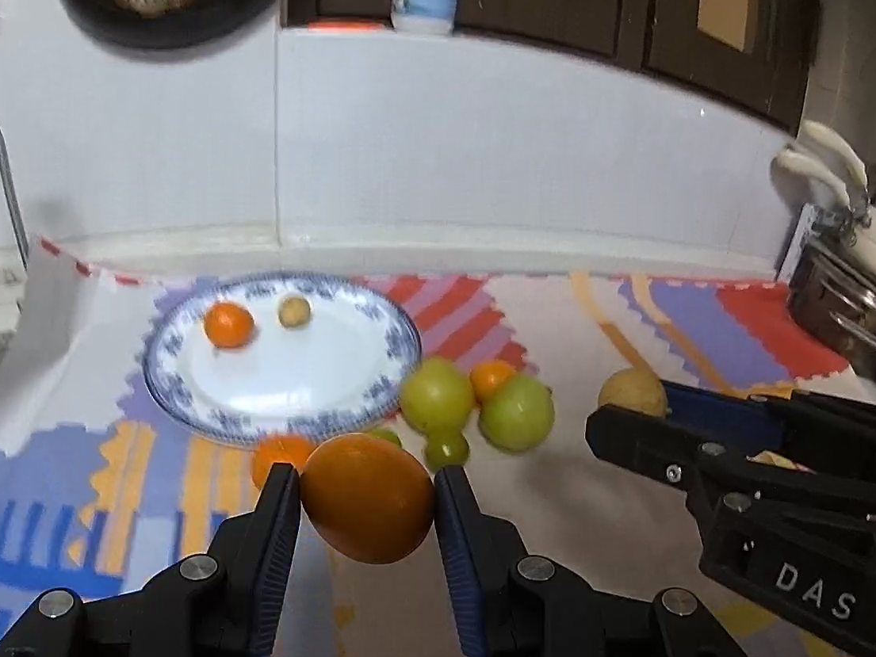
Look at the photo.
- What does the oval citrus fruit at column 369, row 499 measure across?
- Somewhere near 0.034 m.
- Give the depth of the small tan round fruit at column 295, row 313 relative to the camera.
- That's 0.401 m.
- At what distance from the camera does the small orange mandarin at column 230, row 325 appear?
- Its depth is about 0.364 m.
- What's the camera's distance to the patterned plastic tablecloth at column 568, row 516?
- Somewhere near 0.268 m.
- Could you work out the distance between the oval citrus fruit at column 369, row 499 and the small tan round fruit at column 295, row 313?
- Best guess: 0.309 m.
